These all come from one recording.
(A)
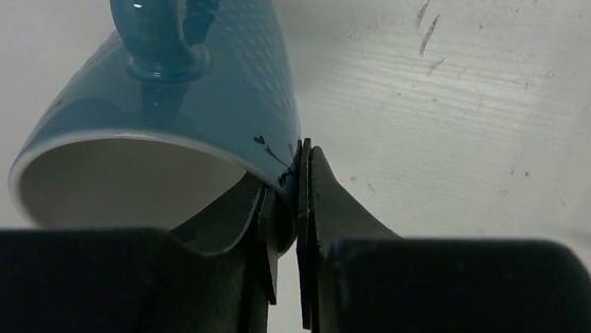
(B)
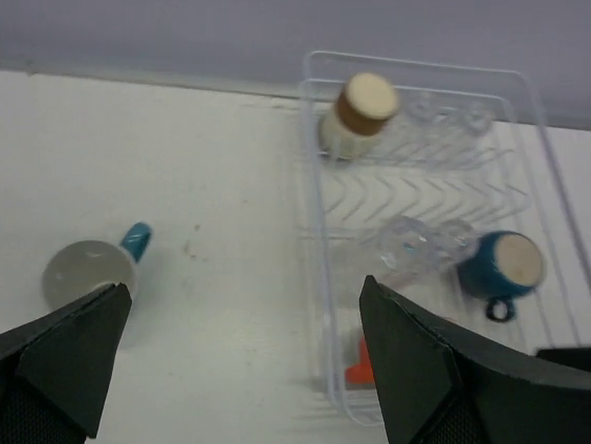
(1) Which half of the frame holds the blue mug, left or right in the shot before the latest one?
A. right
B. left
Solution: B.
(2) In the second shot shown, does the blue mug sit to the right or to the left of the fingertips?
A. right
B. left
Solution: A.
